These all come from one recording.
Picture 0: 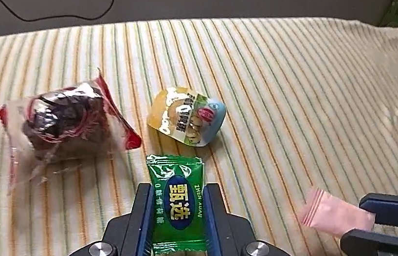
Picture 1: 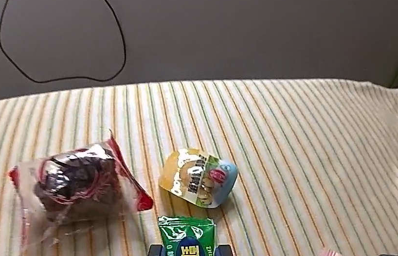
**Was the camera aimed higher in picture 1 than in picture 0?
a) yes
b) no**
a) yes

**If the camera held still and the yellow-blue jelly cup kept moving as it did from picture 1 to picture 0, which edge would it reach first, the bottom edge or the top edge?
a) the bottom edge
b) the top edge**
b) the top edge

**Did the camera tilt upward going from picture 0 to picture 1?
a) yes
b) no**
a) yes

